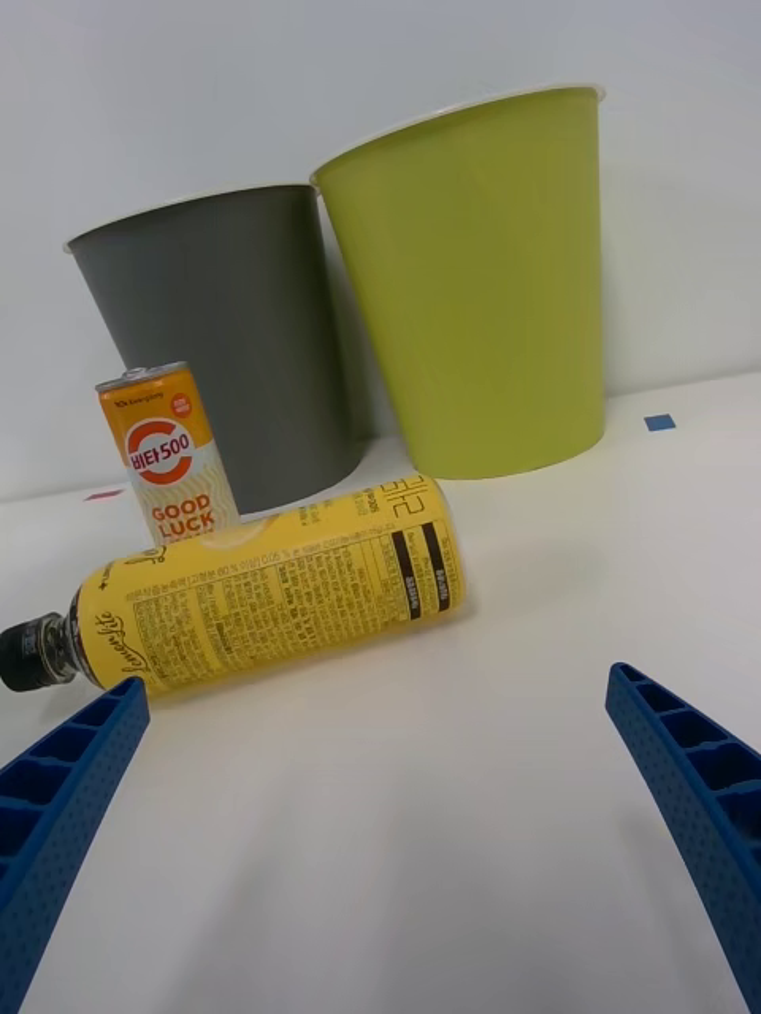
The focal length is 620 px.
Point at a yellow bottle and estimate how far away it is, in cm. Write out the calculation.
Position in the image: (349, 567)
Endpoints: (207, 537), (246, 671)
Size in the image = sqrt((246 - 207)**2 + (671 - 537)**2) = 140 px
Actual size ~ 6.1 cm
Distance = focal length * actual size / size in the image = 620 * 6.1 / 140 = 27.0 cm
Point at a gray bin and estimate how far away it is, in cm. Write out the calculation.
Position in the image: (249, 297)
Endpoints: (187, 199), (244, 513)
Size in the image = sqrt((244 - 187)**2 + (513 - 199)**2) = 319 px
Actual size ~ 22.9 cm
Distance = focal length * actual size / size in the image = 620 * 22.9 / 319 = 44.5 cm
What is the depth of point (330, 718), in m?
0.243
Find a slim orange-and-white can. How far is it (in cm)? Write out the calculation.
Position in the image: (162, 431)
Endpoints: (126, 467), (212, 437)
Size in the image = sqrt((212 - 126)**2 + (467 - 437)**2) = 91 px
Actual size ~ 4.9 cm
Distance = focal length * actual size / size in the image = 620 * 4.9 / 91 = 33.4 cm
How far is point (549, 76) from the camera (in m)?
0.486
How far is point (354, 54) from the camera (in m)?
0.503
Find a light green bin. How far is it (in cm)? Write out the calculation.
Position in the image: (474, 270)
Endpoints: (448, 111), (571, 456)
Size in the image = sqrt((571 - 448)**2 + (456 - 111)**2) = 366 px
Actual size ~ 23.3 cm
Distance = focal length * actual size / size in the image = 620 * 23.3 / 366 = 39.5 cm
